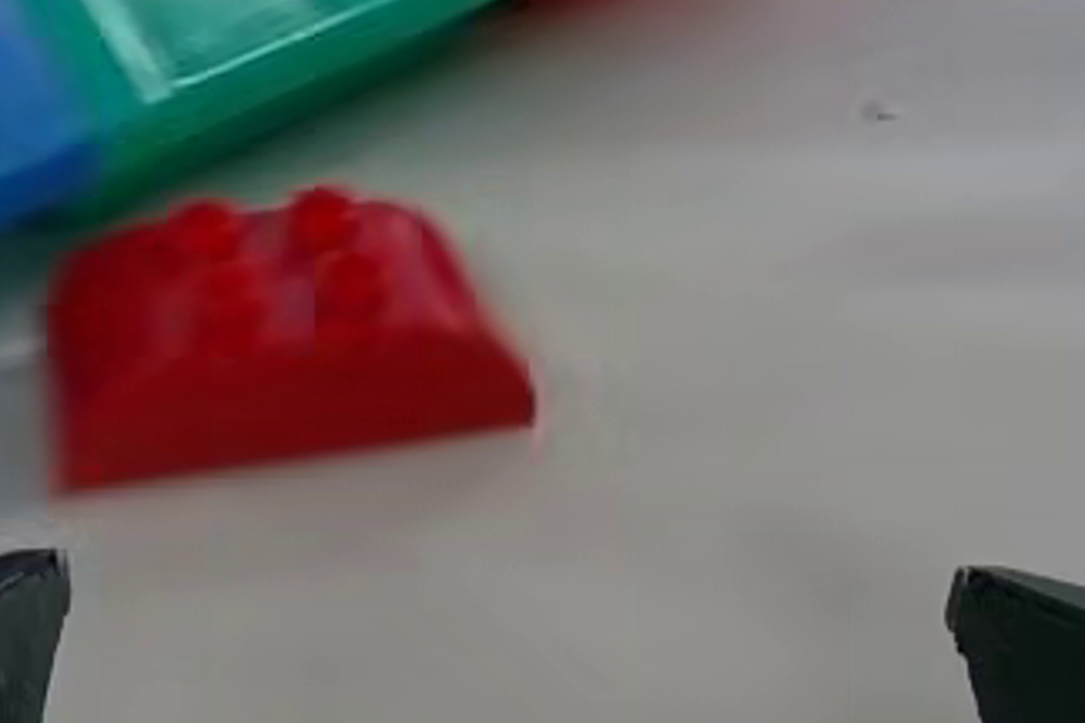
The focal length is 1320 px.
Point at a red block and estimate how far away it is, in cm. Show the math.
Position in the image: (282, 336)
Opposite edges: (48, 360), (476, 297)
Size in pixels = sqrt((476 - 48)^2 + (360 - 297)^2) = 433 px
Real size ≈ 5.9 cm
Depth = focal length * real size / size in pixels = 1320 * 5.9 / 433 = 18.0 cm
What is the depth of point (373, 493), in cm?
17.1
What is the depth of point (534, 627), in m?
0.15
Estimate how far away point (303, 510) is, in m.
0.17
